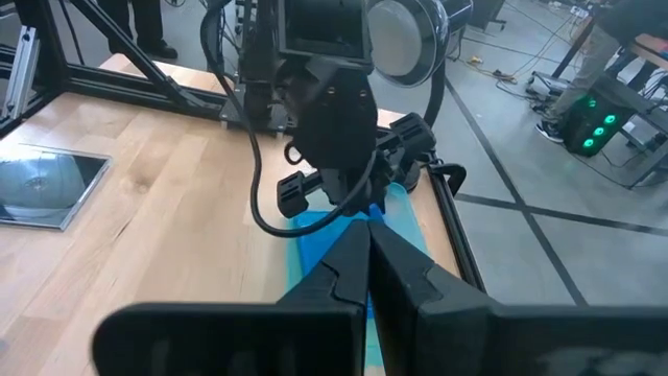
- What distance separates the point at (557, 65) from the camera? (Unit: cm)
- 419.7 centimetres
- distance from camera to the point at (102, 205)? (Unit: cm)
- 45.3 centimetres
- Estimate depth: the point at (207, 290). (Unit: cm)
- 40.0 centimetres
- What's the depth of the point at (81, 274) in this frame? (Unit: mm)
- 380 millimetres
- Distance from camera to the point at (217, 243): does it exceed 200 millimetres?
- Yes
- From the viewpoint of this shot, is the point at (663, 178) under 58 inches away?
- No
